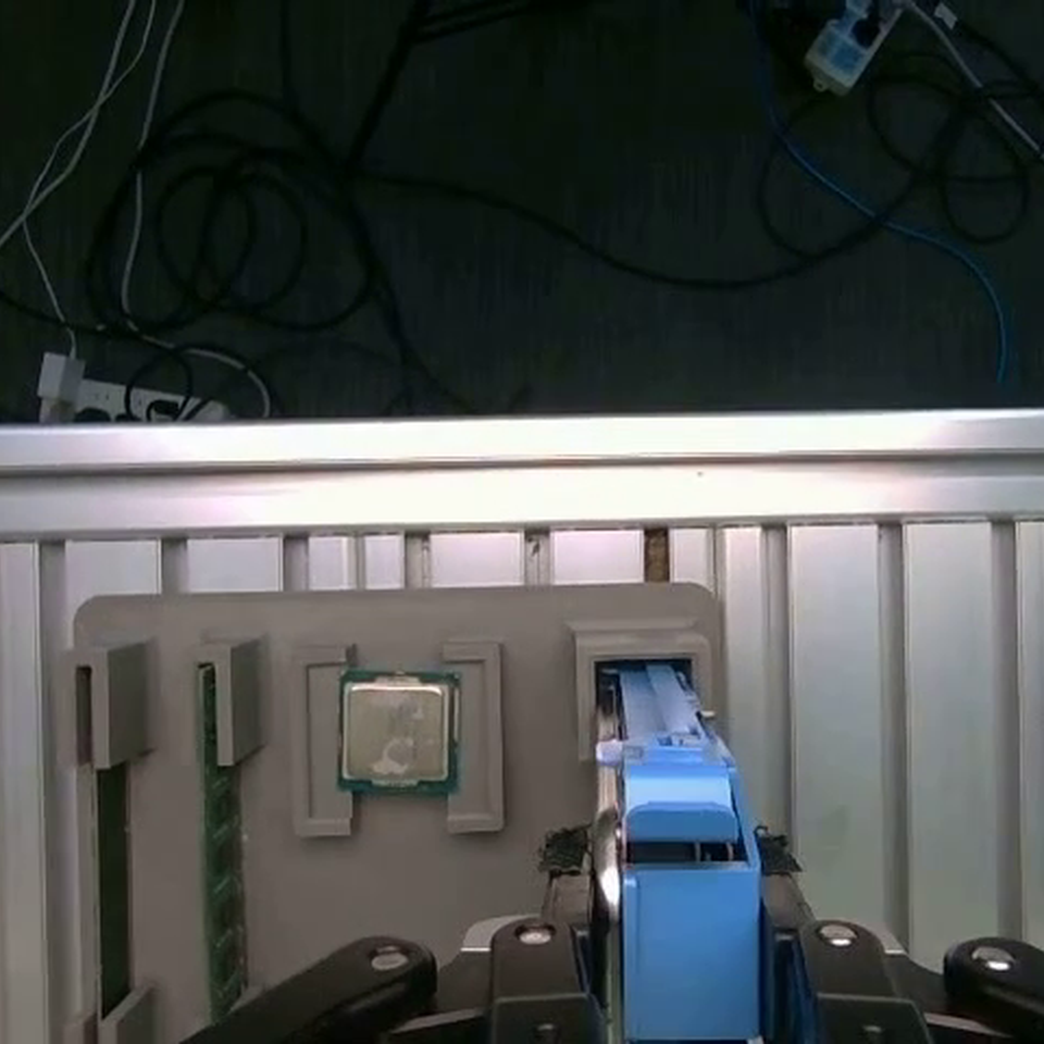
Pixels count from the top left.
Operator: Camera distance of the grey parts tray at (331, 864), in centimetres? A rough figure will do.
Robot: 27 cm
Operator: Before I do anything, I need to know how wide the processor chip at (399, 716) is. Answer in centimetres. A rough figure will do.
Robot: 3 cm
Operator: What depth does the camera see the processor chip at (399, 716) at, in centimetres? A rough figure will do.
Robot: 26 cm
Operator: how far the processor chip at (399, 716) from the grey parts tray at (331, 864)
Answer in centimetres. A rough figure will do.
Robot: 6 cm
